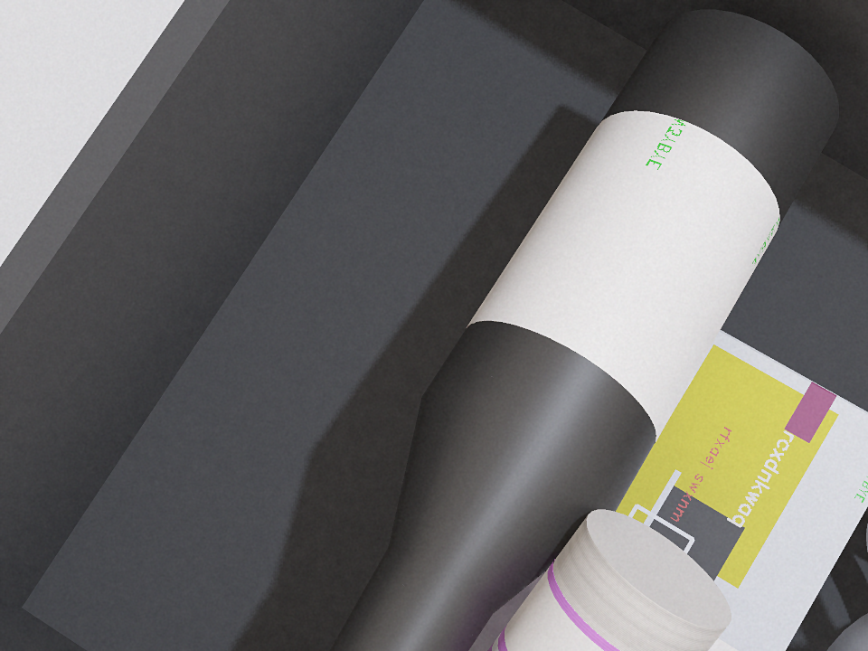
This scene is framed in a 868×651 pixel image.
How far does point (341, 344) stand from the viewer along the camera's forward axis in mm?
478

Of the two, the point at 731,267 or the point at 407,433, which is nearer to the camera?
the point at 731,267

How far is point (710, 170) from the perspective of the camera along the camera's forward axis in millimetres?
369

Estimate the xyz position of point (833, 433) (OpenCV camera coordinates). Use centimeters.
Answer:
(11.7, 3.2, 40.2)

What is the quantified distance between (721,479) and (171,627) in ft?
0.63

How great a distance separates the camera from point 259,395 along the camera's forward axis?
0.47 metres

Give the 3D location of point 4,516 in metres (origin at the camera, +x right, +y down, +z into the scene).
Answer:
(-0.122, 0.054, 0.389)

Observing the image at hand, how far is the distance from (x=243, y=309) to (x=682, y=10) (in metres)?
0.18

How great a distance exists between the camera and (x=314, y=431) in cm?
47.3

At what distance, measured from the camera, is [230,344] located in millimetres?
478

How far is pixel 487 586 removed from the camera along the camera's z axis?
34.3cm

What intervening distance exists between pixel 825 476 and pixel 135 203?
0.21 meters

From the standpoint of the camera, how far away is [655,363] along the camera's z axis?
0.35 metres

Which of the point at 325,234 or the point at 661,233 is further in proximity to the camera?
the point at 325,234

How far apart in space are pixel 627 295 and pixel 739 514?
3.42 inches

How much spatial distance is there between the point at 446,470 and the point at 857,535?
0.622 ft

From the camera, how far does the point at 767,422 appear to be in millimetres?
405

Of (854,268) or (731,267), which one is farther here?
(854,268)

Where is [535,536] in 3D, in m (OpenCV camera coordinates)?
(0.025, 0.053, 0.344)

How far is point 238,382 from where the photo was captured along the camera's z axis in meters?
0.48

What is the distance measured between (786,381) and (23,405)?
0.713 ft
